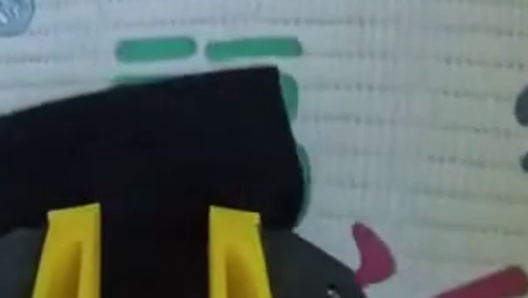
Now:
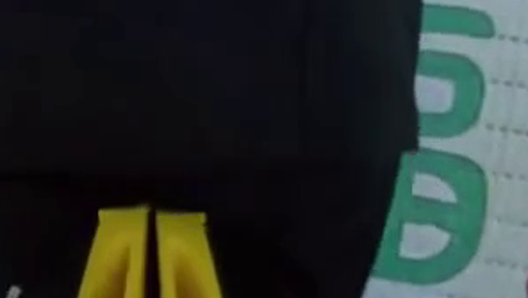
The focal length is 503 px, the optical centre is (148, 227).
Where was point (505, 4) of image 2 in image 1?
[309, 30]
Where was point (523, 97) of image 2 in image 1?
[328, 94]
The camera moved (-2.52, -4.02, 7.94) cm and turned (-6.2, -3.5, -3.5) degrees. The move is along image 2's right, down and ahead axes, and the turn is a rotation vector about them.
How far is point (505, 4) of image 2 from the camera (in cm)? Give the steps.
Same point in image 1: (309, 30)
Lens distortion: too large to triangulate
Estimated depth ≈ 14.5 cm
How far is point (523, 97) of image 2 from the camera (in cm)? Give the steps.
Same point in image 1: (328, 94)
Lens distortion: too large to triangulate
Estimated depth ≈ 15.0 cm
